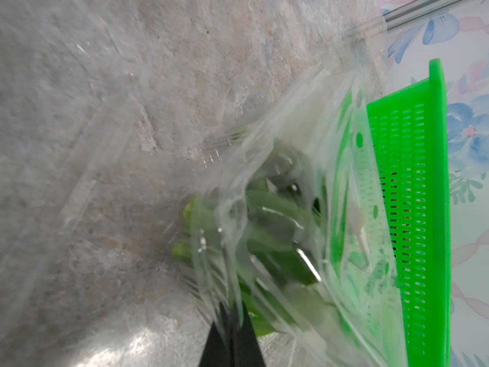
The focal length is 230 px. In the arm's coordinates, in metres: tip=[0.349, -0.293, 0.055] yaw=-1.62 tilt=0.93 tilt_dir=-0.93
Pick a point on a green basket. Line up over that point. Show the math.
Green basket: pixel (407, 115)
Spot straight below the gripper: (177, 284)
Offset right in the image ≈ 0.256 m
Offset up in the image ≈ 0.128 m
Image right, in the arm's axes = (cos(yaw), sin(yaw)) = (cos(-1.62), sin(-1.62)) = (-0.049, -0.999)
Image up, in the arm's axes = (-sin(yaw), cos(yaw)) = (0.999, -0.049)
Move = offset right × image right + offset up × image up = 0.256 × (-0.049, -0.999) + 0.128 × (0.999, -0.049) = (0.115, -0.262) m
Target = tip + move = (0.349, -0.293) + (0.115, -0.262) = (0.464, -0.555) m
Distance to move = √(0.115² + (-0.262)²) = 0.286 m
Lined up to begin with (within 0.02 m)? 0.286 ≥ 0.02, so no
